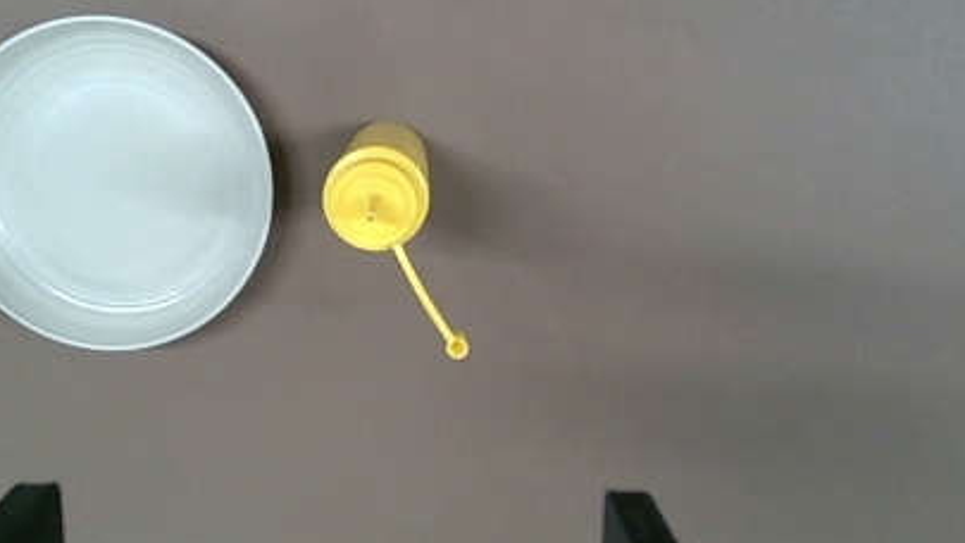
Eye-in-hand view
Operator: What lateral offset do the fingertips have to make up to be aligned with the plate at (101, 160)?
Robot: Left 16.5 centimeters
Operator: Tell me whether the jaws would still fall short of the plate at (101, 160) once pushed 90 centimeters along their axis. Yes or no?
Robot: No
